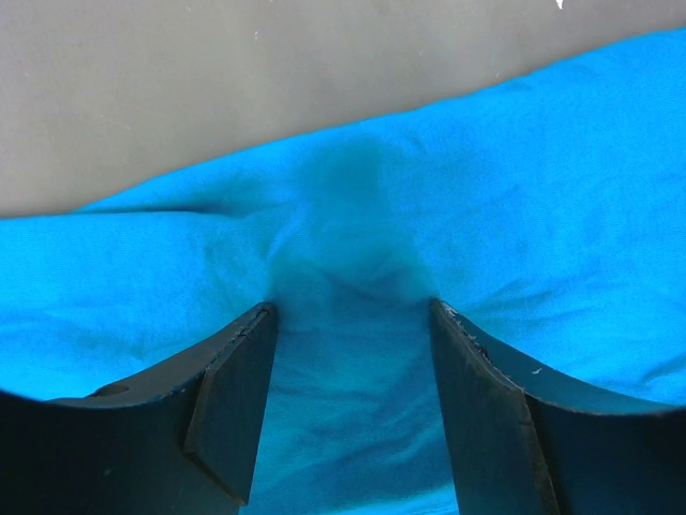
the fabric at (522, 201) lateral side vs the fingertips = Right
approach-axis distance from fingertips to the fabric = 2.2 centimetres
